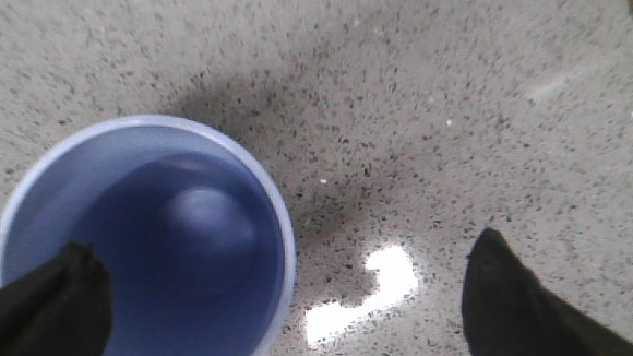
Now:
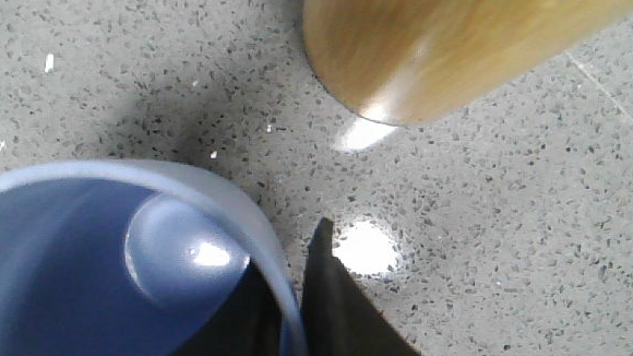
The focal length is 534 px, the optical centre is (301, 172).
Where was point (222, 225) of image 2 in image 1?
moved
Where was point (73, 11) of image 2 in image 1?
out of view
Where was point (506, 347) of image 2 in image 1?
out of view
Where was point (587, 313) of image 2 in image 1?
out of view
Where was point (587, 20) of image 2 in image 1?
out of view
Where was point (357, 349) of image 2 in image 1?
on the gripper
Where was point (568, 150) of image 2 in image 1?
out of view
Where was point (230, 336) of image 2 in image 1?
on the gripper
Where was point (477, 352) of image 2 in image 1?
out of view
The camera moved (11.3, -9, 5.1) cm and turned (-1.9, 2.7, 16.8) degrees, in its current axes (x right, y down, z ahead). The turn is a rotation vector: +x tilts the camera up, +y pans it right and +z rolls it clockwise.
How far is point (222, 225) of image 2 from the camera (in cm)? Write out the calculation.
Same point in image 1: it moved, so can't triangulate
Depth by eye: about 9.2 cm
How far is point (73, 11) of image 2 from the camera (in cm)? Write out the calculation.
Same point in image 1: out of view, so can't triangulate
Depth by eye: about 21.1 cm
